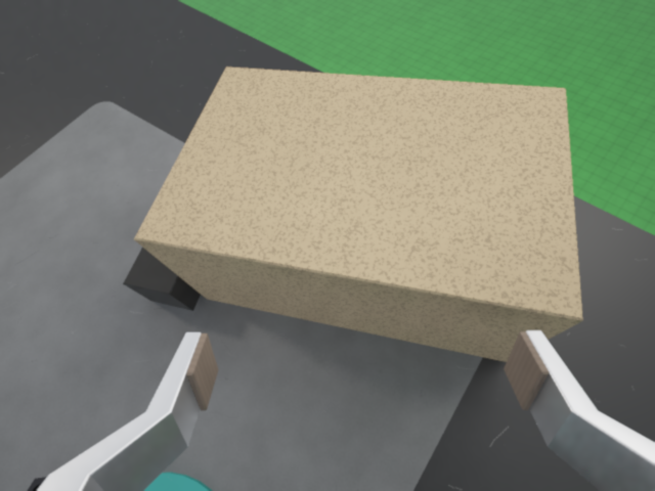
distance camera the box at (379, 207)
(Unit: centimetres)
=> 15.8 cm
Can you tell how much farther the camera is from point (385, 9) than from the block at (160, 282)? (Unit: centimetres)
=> 144.4 cm
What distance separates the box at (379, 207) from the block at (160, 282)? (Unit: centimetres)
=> 13.9 cm
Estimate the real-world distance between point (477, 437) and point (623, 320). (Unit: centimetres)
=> 10.9 cm
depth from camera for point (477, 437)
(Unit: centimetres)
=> 18.7 cm
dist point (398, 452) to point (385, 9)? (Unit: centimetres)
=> 190.9 cm
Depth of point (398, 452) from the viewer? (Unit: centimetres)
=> 18.8 cm
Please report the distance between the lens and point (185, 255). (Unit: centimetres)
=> 16.8 cm
